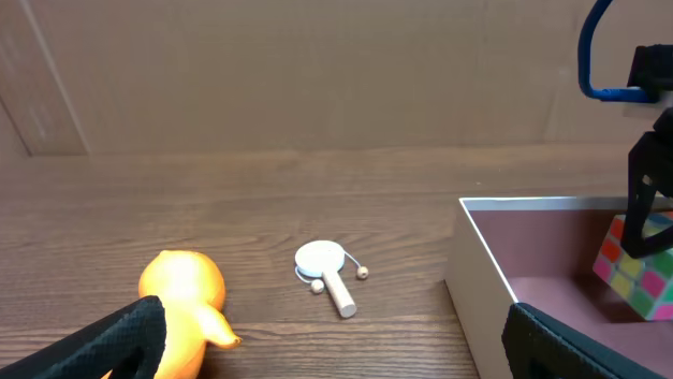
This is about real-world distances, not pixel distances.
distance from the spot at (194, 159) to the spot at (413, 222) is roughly 15.1 inches
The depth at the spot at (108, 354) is 2.8 inches.
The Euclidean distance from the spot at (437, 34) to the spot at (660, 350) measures 18.0 inches.
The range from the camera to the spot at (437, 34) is 20.8 inches.
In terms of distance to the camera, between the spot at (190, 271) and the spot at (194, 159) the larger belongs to the spot at (194, 159).
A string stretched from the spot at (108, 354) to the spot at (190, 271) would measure 8.3 inches.
